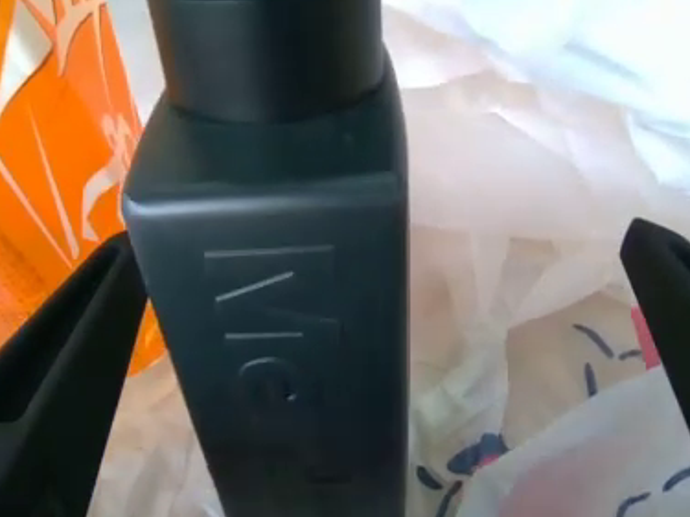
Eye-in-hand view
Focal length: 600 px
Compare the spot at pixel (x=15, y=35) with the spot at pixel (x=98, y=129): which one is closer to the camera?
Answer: the spot at pixel (x=15, y=35)
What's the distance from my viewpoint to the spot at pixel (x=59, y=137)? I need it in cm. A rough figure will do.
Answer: about 12 cm
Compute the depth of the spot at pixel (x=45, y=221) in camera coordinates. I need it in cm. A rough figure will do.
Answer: about 12 cm
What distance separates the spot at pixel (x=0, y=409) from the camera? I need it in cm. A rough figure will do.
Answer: about 8 cm
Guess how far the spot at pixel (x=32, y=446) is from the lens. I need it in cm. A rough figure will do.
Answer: about 7 cm
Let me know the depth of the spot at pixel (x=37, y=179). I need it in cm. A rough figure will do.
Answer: about 12 cm
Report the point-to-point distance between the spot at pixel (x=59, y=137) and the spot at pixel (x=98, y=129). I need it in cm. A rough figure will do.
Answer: about 1 cm
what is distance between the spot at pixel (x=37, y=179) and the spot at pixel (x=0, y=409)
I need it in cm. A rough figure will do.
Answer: about 6 cm
